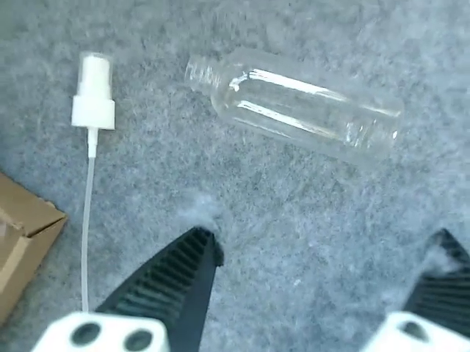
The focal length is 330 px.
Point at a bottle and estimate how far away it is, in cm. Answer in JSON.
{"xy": [294, 110], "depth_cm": 19.8}
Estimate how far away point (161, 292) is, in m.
0.093
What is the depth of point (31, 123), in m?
0.203
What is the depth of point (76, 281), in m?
0.217
